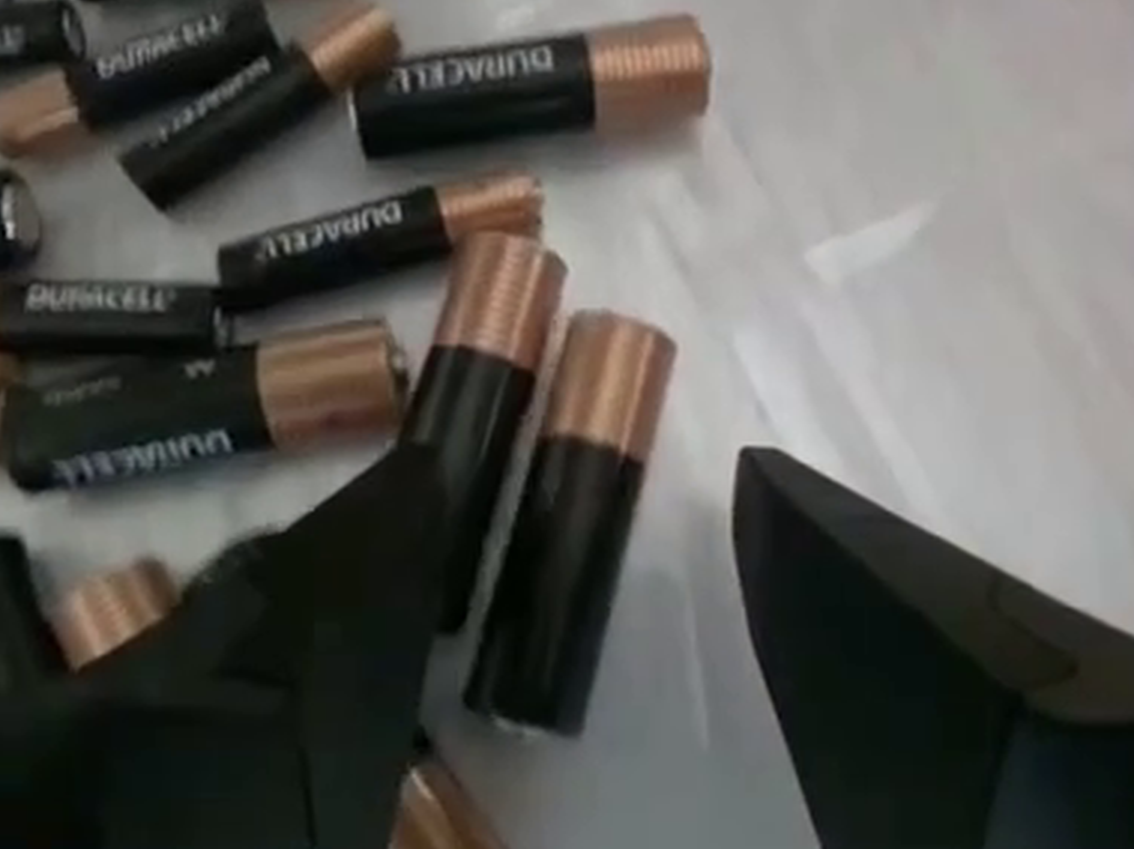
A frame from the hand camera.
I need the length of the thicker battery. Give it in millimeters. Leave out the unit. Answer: 49
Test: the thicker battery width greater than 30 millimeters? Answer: no
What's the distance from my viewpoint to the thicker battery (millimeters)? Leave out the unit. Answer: 110
